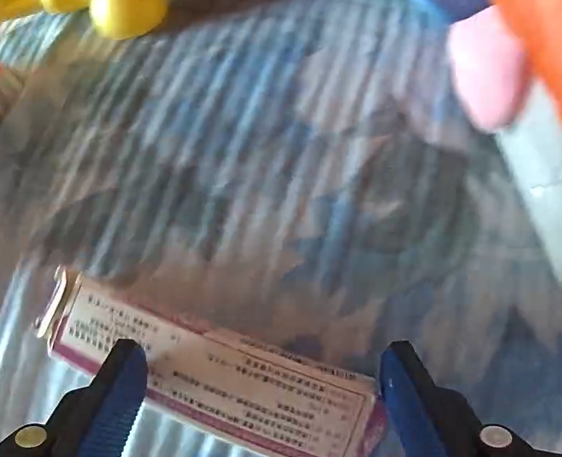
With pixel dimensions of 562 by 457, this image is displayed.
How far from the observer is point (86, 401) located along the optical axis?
0.09 m

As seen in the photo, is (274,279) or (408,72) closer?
(274,279)

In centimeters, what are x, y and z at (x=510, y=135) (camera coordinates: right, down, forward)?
(8.1, -3.2, 13.9)

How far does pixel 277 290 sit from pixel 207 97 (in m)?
0.08

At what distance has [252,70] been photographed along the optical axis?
0.556 feet

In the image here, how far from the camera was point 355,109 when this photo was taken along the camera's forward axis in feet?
0.53

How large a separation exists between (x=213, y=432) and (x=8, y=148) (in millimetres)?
149

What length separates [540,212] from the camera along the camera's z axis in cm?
13.5

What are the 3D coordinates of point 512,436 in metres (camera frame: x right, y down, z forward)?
(0.047, 0.042, 0.074)

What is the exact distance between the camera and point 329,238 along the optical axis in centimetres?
14.7

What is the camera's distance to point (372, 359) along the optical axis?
0.13 metres

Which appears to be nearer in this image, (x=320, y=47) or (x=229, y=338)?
(x=229, y=338)

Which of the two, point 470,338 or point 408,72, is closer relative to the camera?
point 470,338

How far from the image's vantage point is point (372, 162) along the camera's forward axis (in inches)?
6.05

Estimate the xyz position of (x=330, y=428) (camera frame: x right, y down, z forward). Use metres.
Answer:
(0.014, 0.057, 0.117)

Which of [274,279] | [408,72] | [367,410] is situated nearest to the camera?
[367,410]

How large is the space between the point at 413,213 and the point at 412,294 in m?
0.03

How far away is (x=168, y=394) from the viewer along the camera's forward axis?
4.76 inches

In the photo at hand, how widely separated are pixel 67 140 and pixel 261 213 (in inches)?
3.51

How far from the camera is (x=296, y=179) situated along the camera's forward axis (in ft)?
0.51

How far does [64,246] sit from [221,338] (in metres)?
0.07

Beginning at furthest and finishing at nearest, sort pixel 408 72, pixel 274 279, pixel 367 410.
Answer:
pixel 408 72 → pixel 274 279 → pixel 367 410

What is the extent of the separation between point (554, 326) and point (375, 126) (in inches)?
3.85
